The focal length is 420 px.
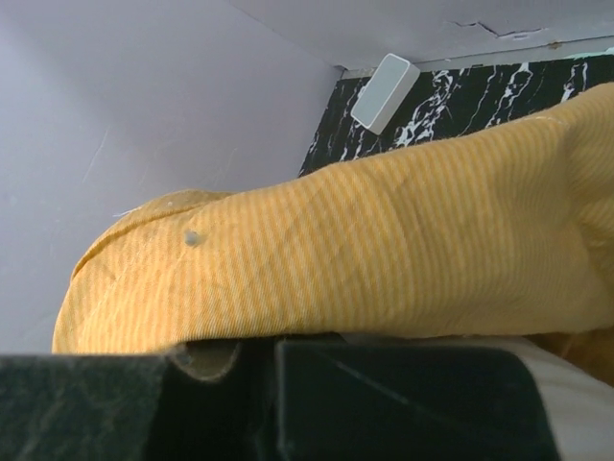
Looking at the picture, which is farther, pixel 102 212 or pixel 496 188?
pixel 102 212

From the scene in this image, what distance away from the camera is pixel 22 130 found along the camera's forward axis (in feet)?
1.997

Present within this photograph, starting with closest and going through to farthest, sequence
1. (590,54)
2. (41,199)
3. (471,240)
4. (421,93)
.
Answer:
1. (471,240)
2. (590,54)
3. (421,93)
4. (41,199)

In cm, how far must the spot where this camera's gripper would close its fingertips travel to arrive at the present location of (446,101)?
44.7

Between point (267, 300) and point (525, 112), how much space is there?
1.392ft

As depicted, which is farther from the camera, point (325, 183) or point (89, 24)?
point (89, 24)

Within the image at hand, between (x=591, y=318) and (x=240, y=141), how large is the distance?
688 millimetres

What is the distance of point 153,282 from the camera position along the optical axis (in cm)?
8.8

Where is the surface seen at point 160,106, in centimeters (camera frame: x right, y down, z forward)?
(-24.5, -20.7, 68.7)

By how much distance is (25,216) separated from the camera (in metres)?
0.640

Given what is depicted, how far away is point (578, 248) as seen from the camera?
0.427 feet

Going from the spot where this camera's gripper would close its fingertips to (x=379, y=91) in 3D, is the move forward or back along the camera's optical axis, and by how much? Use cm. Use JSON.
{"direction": "forward", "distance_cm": 45.7}

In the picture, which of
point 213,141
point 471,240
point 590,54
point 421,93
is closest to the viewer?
point 471,240

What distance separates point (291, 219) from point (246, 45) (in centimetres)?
71.6

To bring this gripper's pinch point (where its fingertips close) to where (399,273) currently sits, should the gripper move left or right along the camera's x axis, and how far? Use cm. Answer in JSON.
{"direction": "right", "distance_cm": 3.2}

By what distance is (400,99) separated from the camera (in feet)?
1.917

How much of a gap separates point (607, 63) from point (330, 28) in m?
0.389

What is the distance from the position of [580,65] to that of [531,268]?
0.370 m

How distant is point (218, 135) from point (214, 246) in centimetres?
69.1

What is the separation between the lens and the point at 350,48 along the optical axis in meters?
0.677

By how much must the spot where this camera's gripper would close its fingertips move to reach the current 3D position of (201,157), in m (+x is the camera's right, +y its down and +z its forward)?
(-0.177, -0.148, 0.591)

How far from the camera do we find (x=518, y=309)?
120 millimetres

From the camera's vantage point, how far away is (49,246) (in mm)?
665

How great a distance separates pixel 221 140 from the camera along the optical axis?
747 mm

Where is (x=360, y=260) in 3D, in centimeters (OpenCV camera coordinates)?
(1.1, 0.6, 8.9)

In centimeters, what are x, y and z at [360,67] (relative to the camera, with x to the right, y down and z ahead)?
(9.3, -28.6, 73.6)

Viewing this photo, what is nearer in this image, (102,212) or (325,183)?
(325,183)
